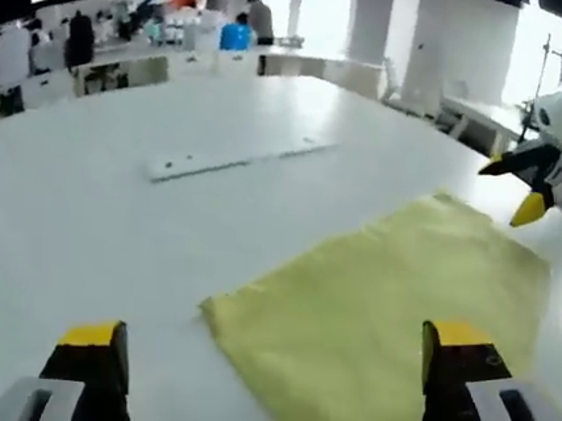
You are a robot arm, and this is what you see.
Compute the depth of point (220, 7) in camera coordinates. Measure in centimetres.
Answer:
401.3 centimetres
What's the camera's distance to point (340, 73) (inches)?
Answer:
108.1 inches
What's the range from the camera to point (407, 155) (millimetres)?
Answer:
479 millimetres
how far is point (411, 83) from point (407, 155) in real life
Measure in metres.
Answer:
4.771 metres
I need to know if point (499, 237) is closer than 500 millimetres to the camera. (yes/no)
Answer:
Yes
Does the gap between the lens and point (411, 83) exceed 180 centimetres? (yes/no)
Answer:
Yes
